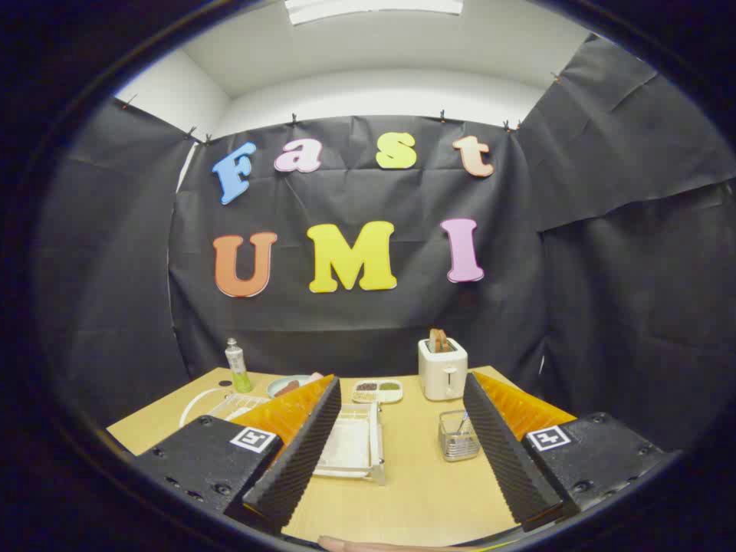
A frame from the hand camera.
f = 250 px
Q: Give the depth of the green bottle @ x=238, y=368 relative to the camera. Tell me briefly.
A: Measured from the camera, the green bottle @ x=238, y=368 is 68 centimetres away.
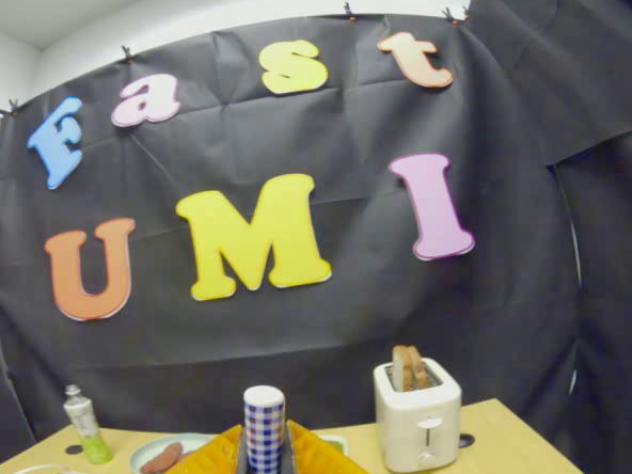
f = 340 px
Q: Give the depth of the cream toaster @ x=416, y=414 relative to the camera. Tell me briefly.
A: Measured from the camera, the cream toaster @ x=416, y=414 is 43 centimetres away.
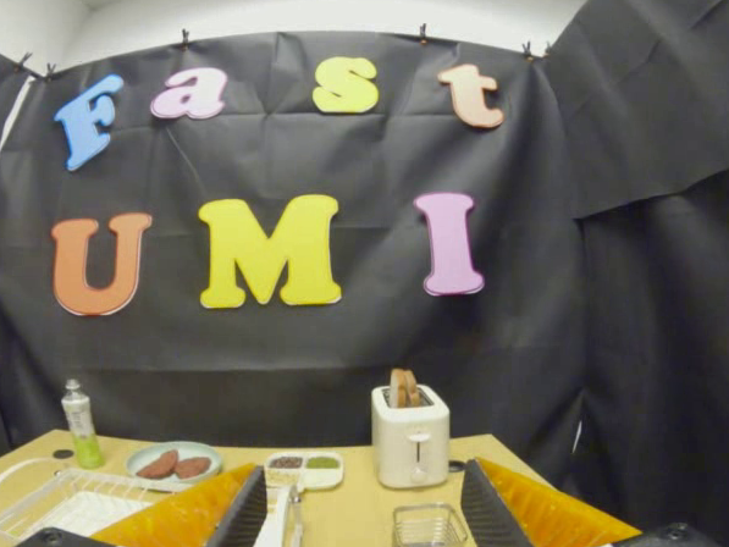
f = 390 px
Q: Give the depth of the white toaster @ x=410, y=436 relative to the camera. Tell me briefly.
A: Measured from the camera, the white toaster @ x=410, y=436 is 59 centimetres away.
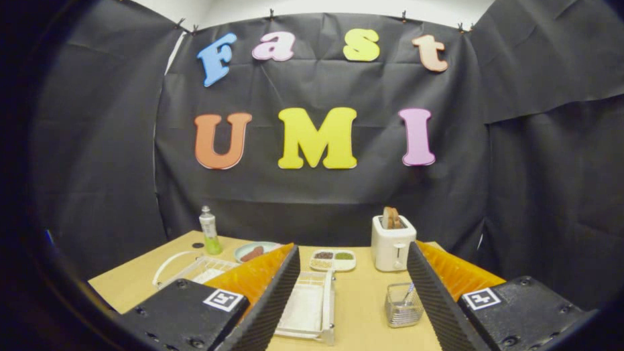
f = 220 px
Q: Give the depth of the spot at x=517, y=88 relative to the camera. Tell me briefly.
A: Measured from the camera, the spot at x=517, y=88 is 52 centimetres away.
